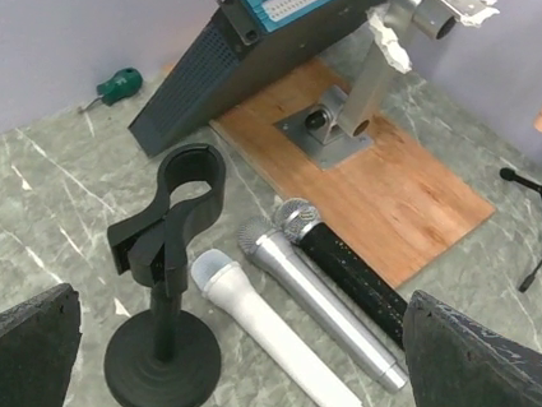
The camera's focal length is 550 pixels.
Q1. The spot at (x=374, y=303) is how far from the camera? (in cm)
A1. Somewhere near 57.1 centimetres.

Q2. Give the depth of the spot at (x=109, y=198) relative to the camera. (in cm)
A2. Around 63.4 centimetres.

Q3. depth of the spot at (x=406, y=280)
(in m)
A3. That's 0.621 metres.

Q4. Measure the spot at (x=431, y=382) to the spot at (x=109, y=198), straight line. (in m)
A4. Around 0.561 metres, point to point.

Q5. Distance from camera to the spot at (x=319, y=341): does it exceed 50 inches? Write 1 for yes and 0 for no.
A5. 0

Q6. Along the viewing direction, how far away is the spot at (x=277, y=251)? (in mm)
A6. It's 583 millimetres away.

